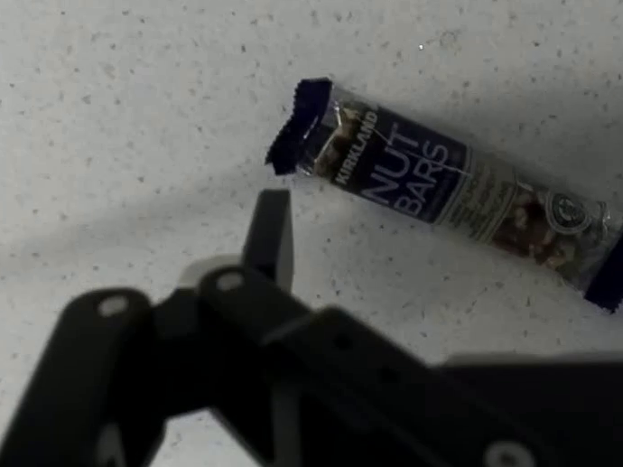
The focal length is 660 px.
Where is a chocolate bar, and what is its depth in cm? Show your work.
Pixel: (348, 143)
Edge pixels: (447, 231), (480, 150)
Size in the image = √((480 − 447)² + (231 − 150)²) = 87 px
Real size ≈ 3.4 cm
Distance = focal length × real size ÷ size in the image = 660 × 3.4 ÷ 87 = 25.8 cm
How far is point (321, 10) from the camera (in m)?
0.255
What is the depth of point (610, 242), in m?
0.272
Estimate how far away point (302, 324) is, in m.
0.094
